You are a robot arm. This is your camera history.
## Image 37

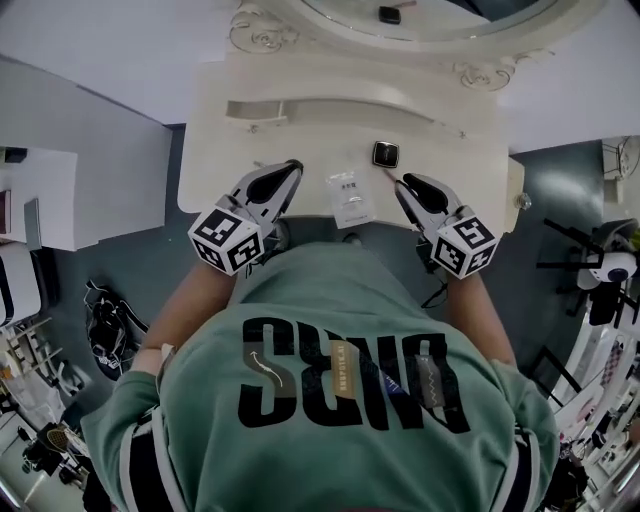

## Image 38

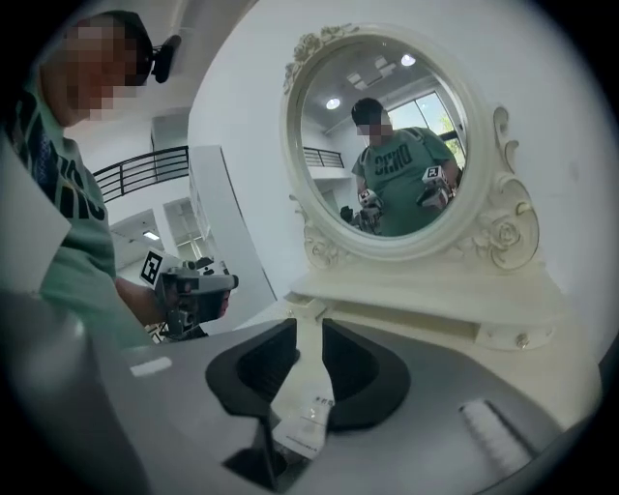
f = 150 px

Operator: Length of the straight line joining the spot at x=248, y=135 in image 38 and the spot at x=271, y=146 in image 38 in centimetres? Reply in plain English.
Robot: The distance is about 23.5cm.
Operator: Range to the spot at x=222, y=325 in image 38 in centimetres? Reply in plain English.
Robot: I'd estimate 82.9cm.
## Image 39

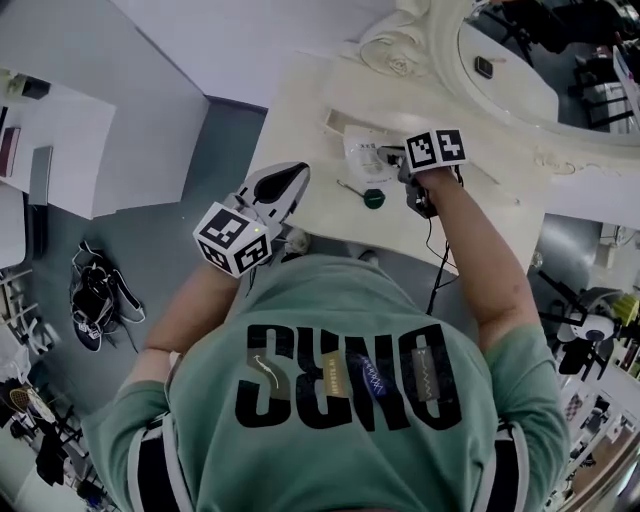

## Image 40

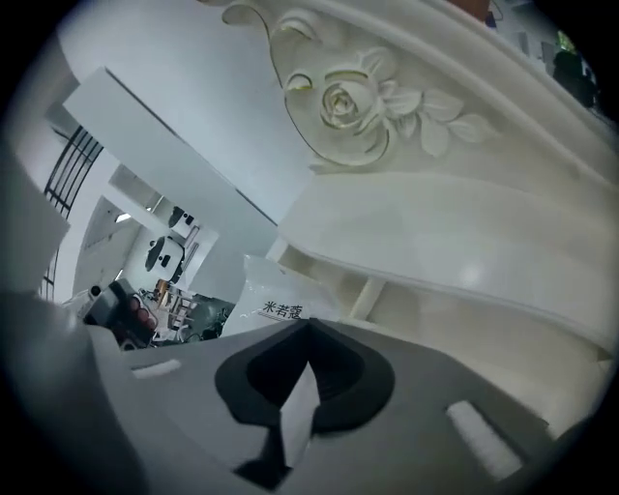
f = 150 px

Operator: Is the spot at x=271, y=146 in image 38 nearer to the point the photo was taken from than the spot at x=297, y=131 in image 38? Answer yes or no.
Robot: no
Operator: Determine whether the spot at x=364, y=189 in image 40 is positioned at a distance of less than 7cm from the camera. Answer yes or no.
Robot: no
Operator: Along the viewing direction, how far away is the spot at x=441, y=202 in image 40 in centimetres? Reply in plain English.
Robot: Maybe 10.7cm.
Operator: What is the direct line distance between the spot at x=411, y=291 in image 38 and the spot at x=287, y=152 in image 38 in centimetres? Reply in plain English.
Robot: Close to 51.6cm.
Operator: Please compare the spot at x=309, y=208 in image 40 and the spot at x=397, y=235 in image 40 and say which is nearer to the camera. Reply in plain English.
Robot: It looks like the spot at x=397, y=235 in image 40 is nearer.
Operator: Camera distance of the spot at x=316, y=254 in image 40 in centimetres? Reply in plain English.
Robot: The depth is 15.2cm.
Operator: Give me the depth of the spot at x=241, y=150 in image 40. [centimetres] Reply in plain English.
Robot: Roughly 31.1cm.
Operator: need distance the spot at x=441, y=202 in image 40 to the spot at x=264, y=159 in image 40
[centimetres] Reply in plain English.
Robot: Looks like 33.9cm.
